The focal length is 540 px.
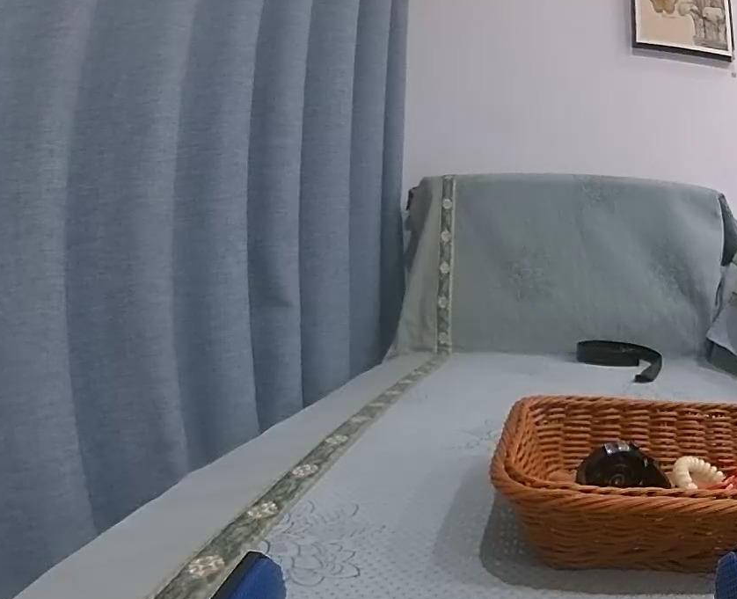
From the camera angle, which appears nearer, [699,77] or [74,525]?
[74,525]

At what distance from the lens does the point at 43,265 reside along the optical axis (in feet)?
1.414

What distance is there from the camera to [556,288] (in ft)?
3.937

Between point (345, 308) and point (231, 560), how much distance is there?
74.6 centimetres

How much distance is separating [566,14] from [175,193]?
124.1 centimetres

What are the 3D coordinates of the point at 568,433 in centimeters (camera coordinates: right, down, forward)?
(15.7, 10.4, 39.7)

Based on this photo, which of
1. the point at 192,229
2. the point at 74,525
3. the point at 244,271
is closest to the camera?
the point at 74,525

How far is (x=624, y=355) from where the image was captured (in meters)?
1.029

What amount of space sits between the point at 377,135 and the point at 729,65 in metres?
1.015

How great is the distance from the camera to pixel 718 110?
122.7cm

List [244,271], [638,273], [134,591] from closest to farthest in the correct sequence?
[134,591] < [244,271] < [638,273]

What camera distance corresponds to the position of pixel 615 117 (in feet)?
4.332

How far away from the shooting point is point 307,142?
37.28 inches

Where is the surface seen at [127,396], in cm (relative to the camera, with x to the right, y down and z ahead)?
(-26.3, 8.9, 53.6)

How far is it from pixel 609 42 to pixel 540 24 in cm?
20.1

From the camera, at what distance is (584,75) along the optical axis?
1.342 metres

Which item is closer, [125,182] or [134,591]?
[134,591]

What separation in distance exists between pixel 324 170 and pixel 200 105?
32.4cm

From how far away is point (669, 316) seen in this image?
1104 mm

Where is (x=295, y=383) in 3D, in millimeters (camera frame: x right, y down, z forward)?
(-122, 134, 879)

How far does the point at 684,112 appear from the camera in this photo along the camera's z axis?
1.259 metres

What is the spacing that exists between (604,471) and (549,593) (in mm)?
92

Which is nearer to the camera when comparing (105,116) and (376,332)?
(105,116)
